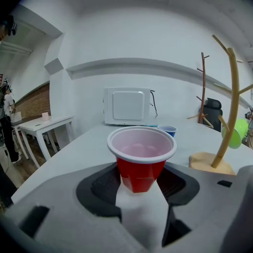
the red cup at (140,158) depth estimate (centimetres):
6.0
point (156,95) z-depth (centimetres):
93.3
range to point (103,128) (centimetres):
48.9
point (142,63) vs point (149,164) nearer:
point (149,164)
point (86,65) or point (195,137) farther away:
point (86,65)
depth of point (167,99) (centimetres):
92.1
